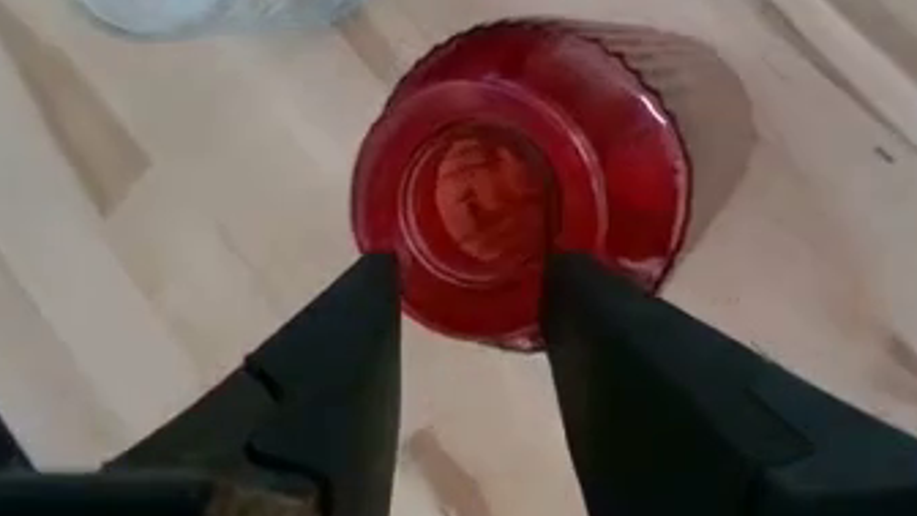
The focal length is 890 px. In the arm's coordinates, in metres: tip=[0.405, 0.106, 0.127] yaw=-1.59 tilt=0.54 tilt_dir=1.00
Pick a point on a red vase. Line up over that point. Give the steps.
Red vase: at (528, 162)
Spot straight below the gripper: (507, 276)
Gap right in the image ≈ 0.002 m
Gap up in the image ≈ 0.014 m
Image right, in the arm's axes = (cos(yaw), sin(yaw)) = (cos(-1.59), sin(-1.59)) = (-0.019, -1.000)
Image up, in the arm's axes = (-sin(yaw), cos(yaw)) = (1.000, -0.019)
Move = gap right × image right + gap up × image up = 0.002 × (-0.019, -1.000) + 0.014 × (1.000, -0.019) = (0.014, -0.002) m
Goal = tip + move = (0.405, 0.106) + (0.014, -0.002) = (0.419, 0.104) m
Length of the move = √(0.014² + (-0.002)²) = 0.014 m
Lined up before moving (within 0.02 m)? 0.014 < 0.02, so yes
